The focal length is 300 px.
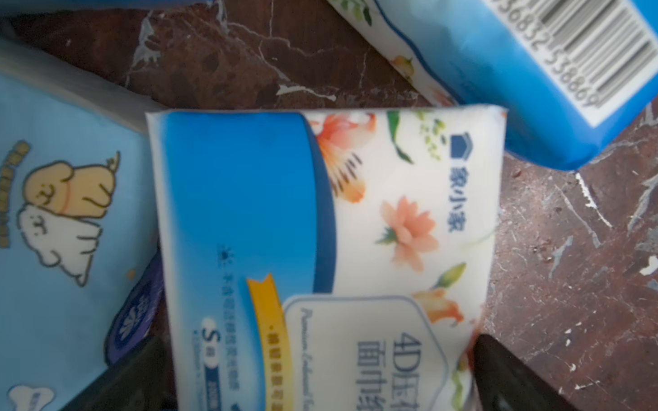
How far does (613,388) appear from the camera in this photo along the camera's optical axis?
17.6 centimetres

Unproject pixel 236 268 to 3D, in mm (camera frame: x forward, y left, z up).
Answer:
(75, 23, -14)

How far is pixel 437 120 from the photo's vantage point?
71 millimetres

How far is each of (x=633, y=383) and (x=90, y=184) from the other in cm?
26.6

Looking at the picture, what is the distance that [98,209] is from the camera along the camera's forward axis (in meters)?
0.086

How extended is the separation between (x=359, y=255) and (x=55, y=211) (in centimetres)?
8.5

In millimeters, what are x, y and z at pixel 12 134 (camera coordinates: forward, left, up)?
(78, 85, 18)

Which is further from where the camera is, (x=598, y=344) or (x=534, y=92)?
(x=598, y=344)

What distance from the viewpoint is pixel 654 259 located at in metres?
0.158

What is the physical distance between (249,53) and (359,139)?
0.088m

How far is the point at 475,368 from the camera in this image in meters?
0.095

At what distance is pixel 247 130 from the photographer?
2.80 inches

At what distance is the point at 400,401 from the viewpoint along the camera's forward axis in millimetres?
85

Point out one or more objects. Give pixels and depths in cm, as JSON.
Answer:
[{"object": "floral pack", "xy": [326, 215], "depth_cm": 7.2}]

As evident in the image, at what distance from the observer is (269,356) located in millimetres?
80

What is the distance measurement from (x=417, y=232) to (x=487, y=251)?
20 mm

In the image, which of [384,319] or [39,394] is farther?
[39,394]

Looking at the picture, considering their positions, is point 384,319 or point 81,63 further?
point 81,63
